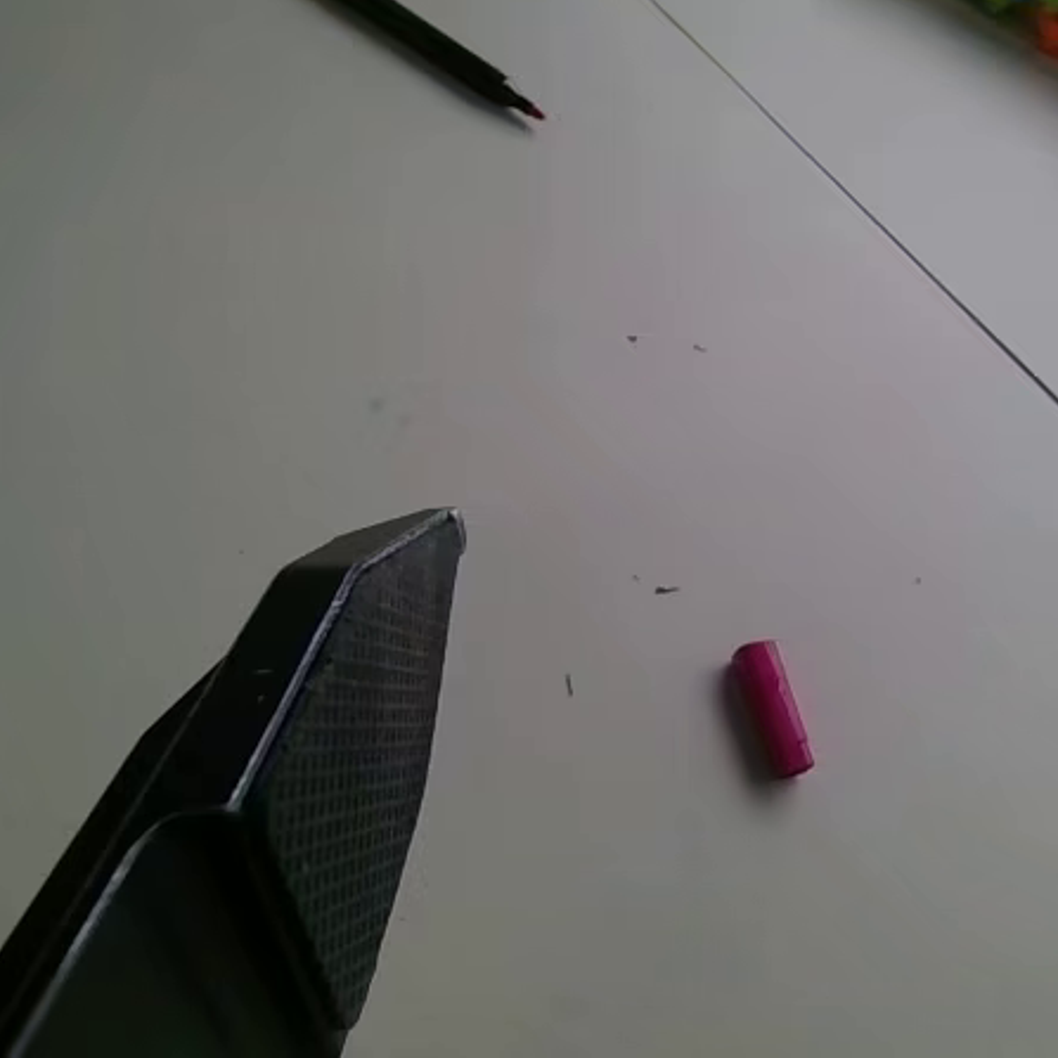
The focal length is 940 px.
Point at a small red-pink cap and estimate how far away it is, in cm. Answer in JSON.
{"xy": [758, 661], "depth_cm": 21.6}
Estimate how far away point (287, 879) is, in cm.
6.1
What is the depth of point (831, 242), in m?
0.343
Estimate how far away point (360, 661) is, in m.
0.074
